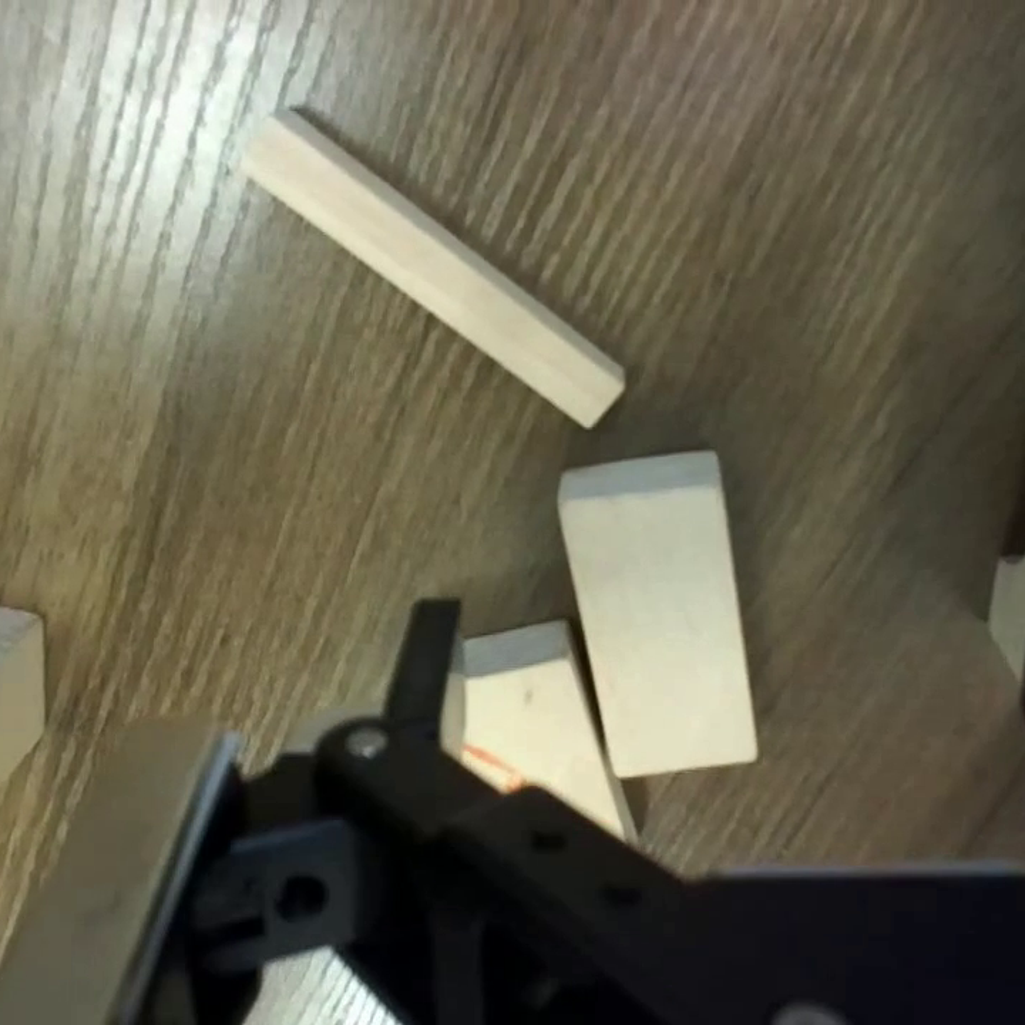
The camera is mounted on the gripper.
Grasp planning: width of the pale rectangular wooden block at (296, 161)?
0.012 m

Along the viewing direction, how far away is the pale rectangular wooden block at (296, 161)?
0.158 m

